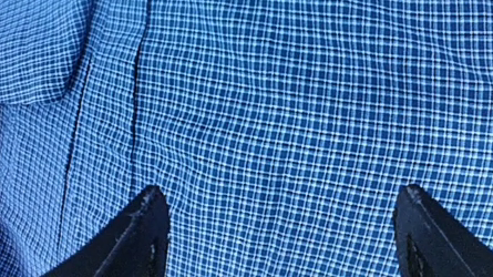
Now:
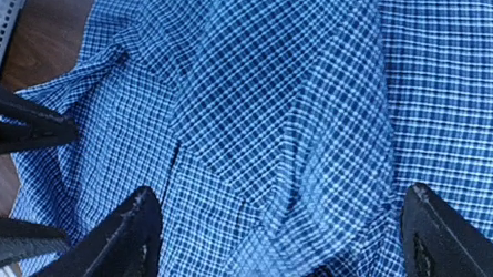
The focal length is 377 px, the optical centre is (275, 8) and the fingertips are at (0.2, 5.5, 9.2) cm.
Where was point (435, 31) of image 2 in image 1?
[307, 45]
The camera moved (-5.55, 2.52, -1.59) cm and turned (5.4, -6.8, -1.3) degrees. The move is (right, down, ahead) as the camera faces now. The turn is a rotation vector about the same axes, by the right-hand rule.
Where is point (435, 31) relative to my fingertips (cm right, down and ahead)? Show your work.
Match in image 1: (307, 45)
Lens distortion: too large to triangulate
Depth ~ 21.1 cm
Right of the camera ~ 9.6 cm
Down from the camera ~ 1.4 cm
Offset = (right, down, depth) - fingertips = (9.6, 1.4, 21.1) - (0.2, 5.5, 9.2) = (9.4, -4.1, 11.9) cm
Would closing now pinch that exact spot? no
